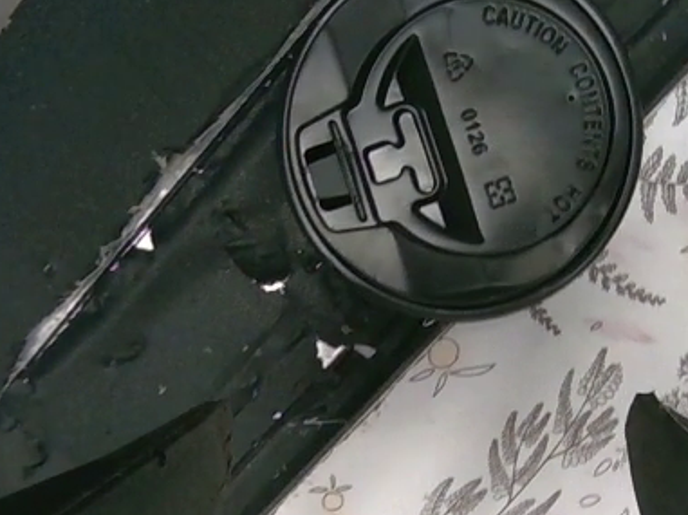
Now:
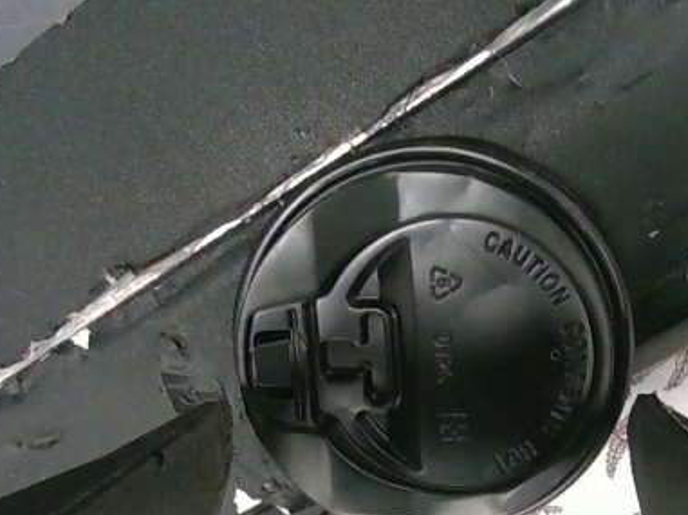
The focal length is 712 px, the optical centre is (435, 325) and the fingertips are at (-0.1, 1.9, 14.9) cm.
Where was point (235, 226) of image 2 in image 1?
[259, 86]
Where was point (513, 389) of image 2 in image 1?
[543, 138]
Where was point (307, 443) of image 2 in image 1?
[376, 238]
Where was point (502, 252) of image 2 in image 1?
[501, 21]
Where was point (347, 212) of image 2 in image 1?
[358, 21]
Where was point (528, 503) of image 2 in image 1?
[586, 241]
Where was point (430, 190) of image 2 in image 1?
out of view
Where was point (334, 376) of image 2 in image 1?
[384, 176]
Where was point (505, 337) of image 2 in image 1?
[523, 95]
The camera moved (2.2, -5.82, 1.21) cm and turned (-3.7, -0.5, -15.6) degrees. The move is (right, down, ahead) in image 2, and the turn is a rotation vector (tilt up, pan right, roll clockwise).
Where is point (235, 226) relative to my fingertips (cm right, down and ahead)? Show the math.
Same point in image 1: (259, 86)
Lens distortion: small
With the camera's turn undone = (259, 86) rotated by (3.7, 0.5, 15.6) degrees = (340, -4)
Parallax in y = -4 - 226 = -230 px
Pixels from centre = -4 - 325 = -329 px
Depth = (focal length * move down - pixels from centre * move ahead) / parallax = (712 * (-5.82) - (-329) * 1.21) / (-230) = (-4143.84 - (-398.09)) / (-230) = -3745.75 / (-230) = 16.3 cm
Right of the camera = (x - centre x) * depth / focal length = (235 - 435) * 16.3 / 712 = -4.6 cm
Down from the camera = (y - centre y) * depth / focal length = (226 - 325) * 16.3 / 712 = -2.3 cm
Offset = (right, down, depth) - fingertips = (-4.6, -2.3, 16.3) - (-0.1, 1.9, 14.9) = (-4.5, -4.2, 1.4) cm
Would the fingertips close on that exact spot? no
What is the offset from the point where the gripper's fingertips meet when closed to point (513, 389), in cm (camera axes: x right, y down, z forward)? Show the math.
Same point in image 1: (543, 138)
Lens distortion: small
With the camera's turn undone = (543, 138) rotated by (3.7, 0.5, 15.6) degrees = (605, 126)
Parallax in y = 126 - 389 = -263 px
Pixels from centre = 126 - 325 = -199 px
Depth = (focal length * move down - pixels from centre * move ahead) / parallax = (712 * (-5.82) - (-199) * 1.21) / (-263) = (-4143.84 - (-240.79)) / (-263) = -3903.05 / (-263) = 14.8 cm
Right of the camera = (x - centre x) * depth / focal length = (513 - 435) * 14.8 / 712 = 1.6 cm
Down from the camera = (y - centre y) * depth / focal length = (389 - 325) * 14.8 / 712 = 1.3 cm
Offset = (right, down, depth) - fingertips = (1.6, 1.3, 14.8) - (-0.1, 1.9, 14.9) = (1.7, -0.6, -0.1) cm
Would the fingertips close on that exact spot? yes
